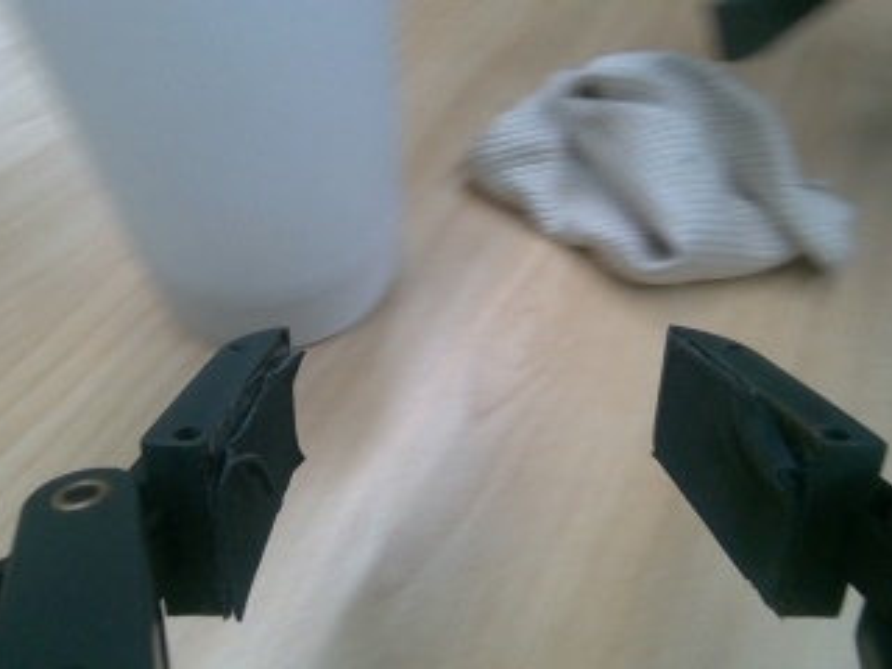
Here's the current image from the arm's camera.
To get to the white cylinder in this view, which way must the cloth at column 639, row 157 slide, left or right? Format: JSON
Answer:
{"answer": "left"}
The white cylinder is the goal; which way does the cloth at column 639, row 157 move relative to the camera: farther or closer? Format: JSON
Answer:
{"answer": "closer"}
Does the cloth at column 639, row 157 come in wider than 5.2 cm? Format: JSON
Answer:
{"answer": true}
